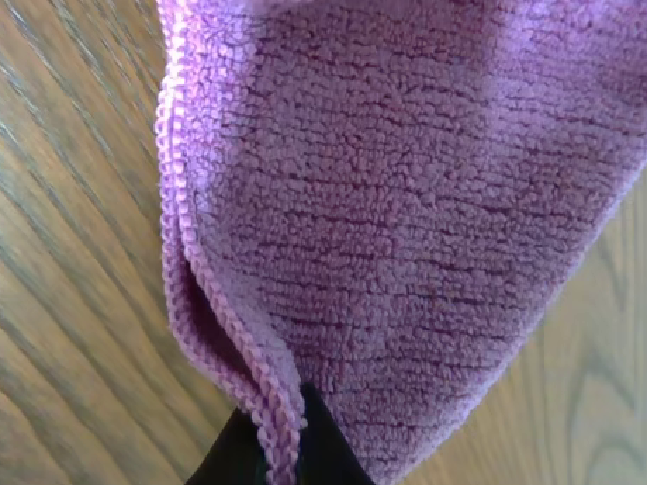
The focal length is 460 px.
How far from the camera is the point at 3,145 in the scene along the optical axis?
10.9 centimetres

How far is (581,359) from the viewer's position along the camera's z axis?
29.4 cm

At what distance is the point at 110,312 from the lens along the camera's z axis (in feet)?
0.446

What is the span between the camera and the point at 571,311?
0.891 feet

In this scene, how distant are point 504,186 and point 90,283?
126 mm

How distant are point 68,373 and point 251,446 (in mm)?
98

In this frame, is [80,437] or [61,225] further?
[80,437]

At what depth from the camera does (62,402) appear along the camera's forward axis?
0.136 metres

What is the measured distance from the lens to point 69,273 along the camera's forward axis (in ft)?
0.415

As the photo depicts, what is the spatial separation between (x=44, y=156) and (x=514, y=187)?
13.3cm

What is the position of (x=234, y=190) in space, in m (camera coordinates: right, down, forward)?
(-0.023, -0.013, 0.114)

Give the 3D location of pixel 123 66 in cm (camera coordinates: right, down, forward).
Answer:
(-5.4, -4.8, 11.9)

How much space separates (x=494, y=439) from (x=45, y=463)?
0.232 meters

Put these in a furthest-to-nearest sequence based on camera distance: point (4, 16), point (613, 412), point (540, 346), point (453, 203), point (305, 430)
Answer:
1. point (613, 412)
2. point (540, 346)
3. point (453, 203)
4. point (4, 16)
5. point (305, 430)

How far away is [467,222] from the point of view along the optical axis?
140 mm

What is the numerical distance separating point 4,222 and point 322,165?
8.7 centimetres

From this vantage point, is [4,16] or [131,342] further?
[131,342]

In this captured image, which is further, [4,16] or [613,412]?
[613,412]

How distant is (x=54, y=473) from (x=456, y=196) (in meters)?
0.156

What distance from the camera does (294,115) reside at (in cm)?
11.6

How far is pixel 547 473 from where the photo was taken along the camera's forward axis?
1.045 feet

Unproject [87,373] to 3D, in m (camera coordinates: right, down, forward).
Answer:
(-0.075, 0.042, 0.138)

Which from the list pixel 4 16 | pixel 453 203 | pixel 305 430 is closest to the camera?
pixel 305 430
